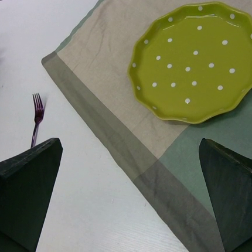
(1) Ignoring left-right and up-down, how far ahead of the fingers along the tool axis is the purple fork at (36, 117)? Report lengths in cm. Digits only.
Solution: 21.2
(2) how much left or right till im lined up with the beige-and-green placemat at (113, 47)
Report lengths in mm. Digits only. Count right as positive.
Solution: -30
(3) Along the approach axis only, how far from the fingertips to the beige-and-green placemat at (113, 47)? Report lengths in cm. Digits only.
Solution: 28.6
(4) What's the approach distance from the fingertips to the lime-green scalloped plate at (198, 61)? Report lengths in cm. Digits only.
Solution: 19.7
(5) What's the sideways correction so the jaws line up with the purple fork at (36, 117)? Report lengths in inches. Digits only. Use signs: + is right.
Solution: -7.5
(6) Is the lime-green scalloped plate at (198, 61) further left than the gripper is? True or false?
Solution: false
